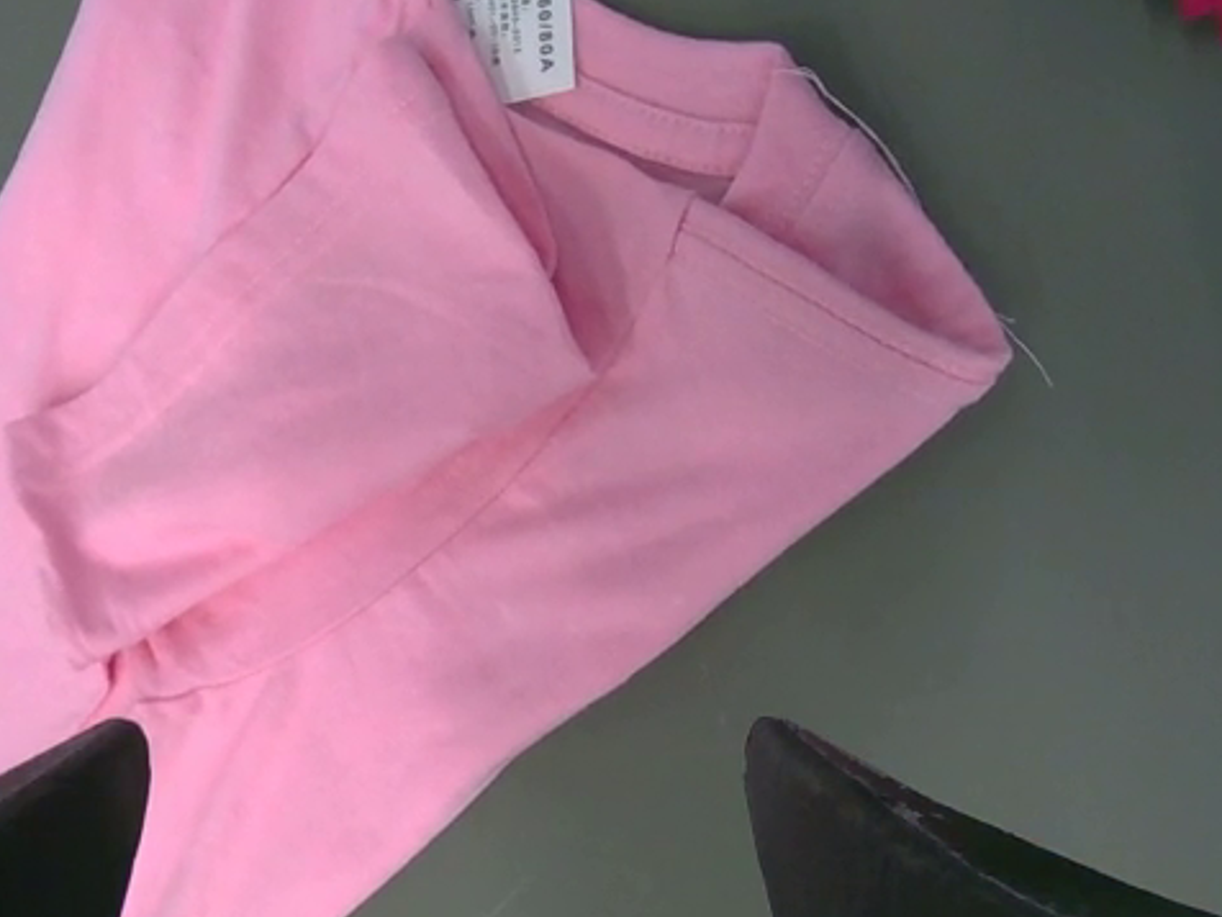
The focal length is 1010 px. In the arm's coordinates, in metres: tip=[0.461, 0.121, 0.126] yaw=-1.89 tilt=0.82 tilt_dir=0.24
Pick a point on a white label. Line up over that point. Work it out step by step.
White label: pixel (517, 14)
Spot straight below the gripper: (668, 608)
Gap right in the image ≈ -0.035 m
Gap up in the image ≈ 0.131 m
Image right, in the arm's axes = (cos(yaw), sin(yaw)) = (cos(-1.89), sin(-1.89)) = (-0.314, -0.949)
Image up, in the arm's axes = (-sin(yaw), cos(yaw)) = (0.949, -0.314)
Move = gap right × image right + gap up × image up = -0.035 × (-0.314, -0.949) + 0.131 × (0.949, -0.314) = (0.135, -0.008) m
New position = tip + move = (0.461, 0.121) + (0.135, -0.008) = (0.596, 0.113) m
Distance to move = √(0.135² + (-0.008)²) = 0.135 m
Lined up to begin with (within 0.02 m)? 0.135 ≥ 0.02, so no
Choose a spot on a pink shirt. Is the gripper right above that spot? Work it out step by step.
Pink shirt: pixel (370, 399)
Spot straight below the gripper: (668, 608)
Gap right in the image ≈ -0.078 m
Gap up in the image ≈ 0.048 m
Image right, in the arm's axes = (cos(yaw), sin(yaw)) = (cos(-1.89), sin(-1.89)) = (-0.314, -0.949)
Image up, in the arm's axes = (-sin(yaw), cos(yaw)) = (0.949, -0.314)
Move = gap right × image right + gap up × image up = -0.078 × (-0.314, -0.949) + 0.048 × (0.949, -0.314) = (0.070, 0.059) m
New position = tip + move = (0.461, 0.121) + (0.070, 0.059) = (0.531, 0.180) m
Distance to move = √(0.070² + 0.059²) = 0.092 m
Lined up (within 0.02 m)? 0.092 ≥ 0.02, so no
